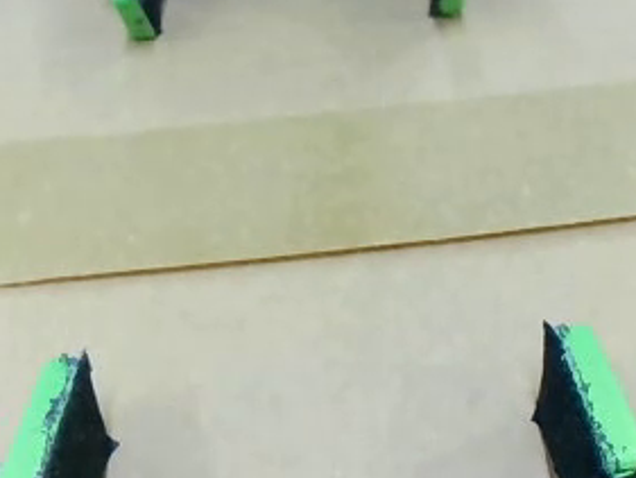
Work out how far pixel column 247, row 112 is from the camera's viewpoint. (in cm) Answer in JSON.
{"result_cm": 21.6}
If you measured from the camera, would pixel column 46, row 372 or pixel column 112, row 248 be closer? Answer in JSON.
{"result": "pixel column 46, row 372"}
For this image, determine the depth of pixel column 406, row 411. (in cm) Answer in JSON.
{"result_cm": 14.8}
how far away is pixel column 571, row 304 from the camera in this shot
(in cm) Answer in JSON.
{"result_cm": 16.0}
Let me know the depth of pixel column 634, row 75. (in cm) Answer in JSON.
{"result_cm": 20.1}
